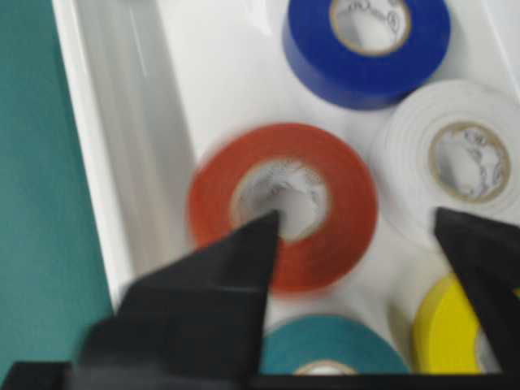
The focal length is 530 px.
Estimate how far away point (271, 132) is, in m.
0.210
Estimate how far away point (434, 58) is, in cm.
22.7
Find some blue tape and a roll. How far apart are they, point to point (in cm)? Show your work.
Blue tape: at (311, 339), depth ≈ 20.4 cm
Roll: at (360, 53), depth ≈ 22.6 cm
Difference in the image plane ≈ 11.9 cm
Depth difference = 22.6 - 20.4 = 2.2 cm
Total distance = sqrt(difference in the image plane^2 + depth difference^2) = sqrt(11.9^2 + 2.2^2) = 12.1 cm
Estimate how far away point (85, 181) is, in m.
0.232
